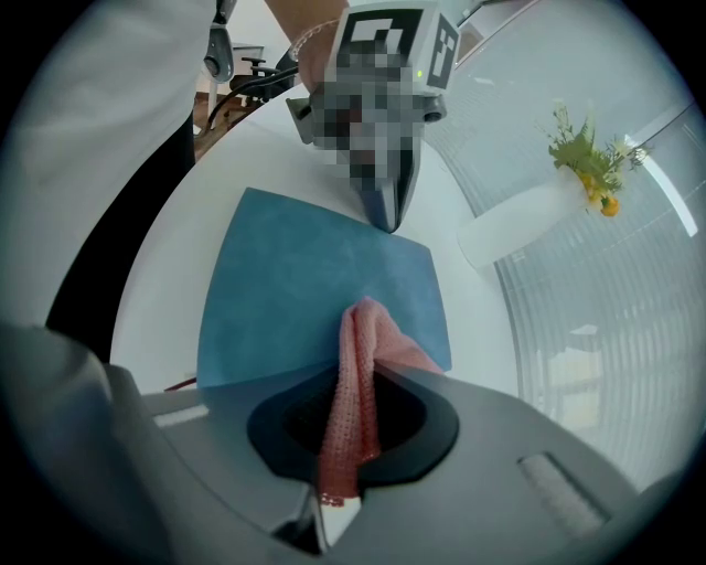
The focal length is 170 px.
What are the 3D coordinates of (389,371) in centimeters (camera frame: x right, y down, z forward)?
(2.0, 5.4, 8.6)

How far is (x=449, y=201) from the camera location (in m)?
0.377

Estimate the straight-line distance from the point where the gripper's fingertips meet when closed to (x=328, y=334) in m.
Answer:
0.017

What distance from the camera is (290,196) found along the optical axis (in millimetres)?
148

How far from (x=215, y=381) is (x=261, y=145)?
0.239 meters

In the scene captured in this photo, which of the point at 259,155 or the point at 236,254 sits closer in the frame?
the point at 236,254

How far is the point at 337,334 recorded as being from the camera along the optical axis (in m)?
0.112

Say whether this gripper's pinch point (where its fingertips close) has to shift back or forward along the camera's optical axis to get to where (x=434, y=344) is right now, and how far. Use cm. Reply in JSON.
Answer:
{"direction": "forward", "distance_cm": 4.8}

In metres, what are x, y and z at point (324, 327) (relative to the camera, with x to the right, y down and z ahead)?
(-0.021, 0.035, 0.110)

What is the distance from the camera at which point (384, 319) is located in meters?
0.121

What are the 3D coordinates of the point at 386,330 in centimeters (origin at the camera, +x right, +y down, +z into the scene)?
(2.4, 4.1, 12.0)

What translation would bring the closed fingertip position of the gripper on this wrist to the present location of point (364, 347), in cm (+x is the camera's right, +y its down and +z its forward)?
(1.3, -0.7, -0.4)

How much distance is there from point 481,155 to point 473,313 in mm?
692

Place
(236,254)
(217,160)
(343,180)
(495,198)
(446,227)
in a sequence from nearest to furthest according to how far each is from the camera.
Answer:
(236,254)
(217,160)
(343,180)
(446,227)
(495,198)

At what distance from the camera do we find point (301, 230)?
0.131 meters

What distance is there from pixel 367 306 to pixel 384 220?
0.097 meters

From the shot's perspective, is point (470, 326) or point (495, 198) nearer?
point (470, 326)

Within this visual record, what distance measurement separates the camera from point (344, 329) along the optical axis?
4.41 inches

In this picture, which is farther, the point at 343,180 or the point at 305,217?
the point at 343,180

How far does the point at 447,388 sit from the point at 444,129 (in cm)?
113.4

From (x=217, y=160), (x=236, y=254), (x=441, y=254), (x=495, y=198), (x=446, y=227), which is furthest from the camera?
(x=495, y=198)

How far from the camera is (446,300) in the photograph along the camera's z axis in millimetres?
206

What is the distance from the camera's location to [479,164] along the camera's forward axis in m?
0.498

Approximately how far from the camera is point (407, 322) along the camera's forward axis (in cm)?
14.8

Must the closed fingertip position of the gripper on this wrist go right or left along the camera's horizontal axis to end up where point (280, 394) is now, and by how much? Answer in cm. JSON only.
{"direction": "left", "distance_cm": 2.2}

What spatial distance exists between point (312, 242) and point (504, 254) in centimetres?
33.8

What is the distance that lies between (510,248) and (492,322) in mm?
144
